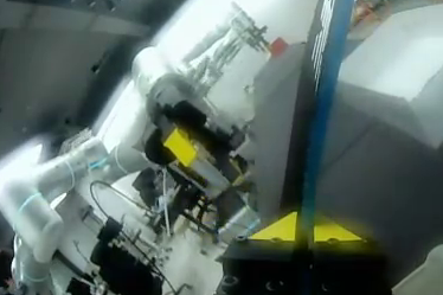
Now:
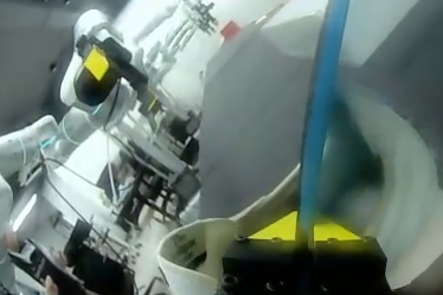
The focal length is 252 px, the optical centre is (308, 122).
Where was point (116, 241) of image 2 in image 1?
[145, 241]
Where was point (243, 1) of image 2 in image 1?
[291, 19]
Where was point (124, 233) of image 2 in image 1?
[155, 235]
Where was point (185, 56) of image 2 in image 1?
[232, 70]
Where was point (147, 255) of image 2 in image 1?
[177, 261]
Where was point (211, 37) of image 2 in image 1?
[259, 53]
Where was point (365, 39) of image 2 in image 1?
[442, 123]
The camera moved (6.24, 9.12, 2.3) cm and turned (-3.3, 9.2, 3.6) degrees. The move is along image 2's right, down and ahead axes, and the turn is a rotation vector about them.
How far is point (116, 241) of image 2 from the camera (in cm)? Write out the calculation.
Same point in image 1: (145, 241)
Lens distortion: too large to triangulate
Depth by eye ≈ 301.7 cm
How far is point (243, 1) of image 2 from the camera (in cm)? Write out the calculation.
Same point in image 1: (291, 19)
Lens distortion: too large to triangulate
Depth by eye ≈ 407.8 cm
